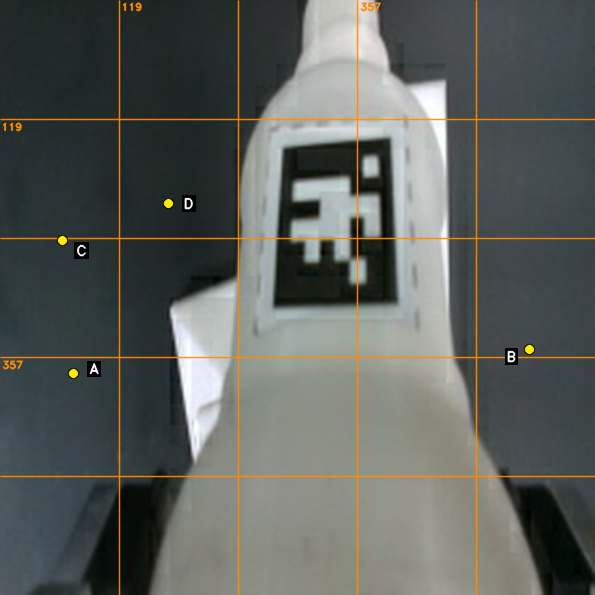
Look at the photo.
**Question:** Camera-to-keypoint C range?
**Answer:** ~18.6 centimetres.

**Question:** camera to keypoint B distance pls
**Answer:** ~21.7 centimetres.

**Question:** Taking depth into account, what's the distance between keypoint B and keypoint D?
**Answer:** ~18.4 centimetres.

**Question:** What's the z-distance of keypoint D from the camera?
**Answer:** ~19.0 centimetres.

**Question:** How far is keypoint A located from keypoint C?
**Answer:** ~3.4 centimetres.

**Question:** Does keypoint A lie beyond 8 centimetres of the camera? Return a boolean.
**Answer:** True

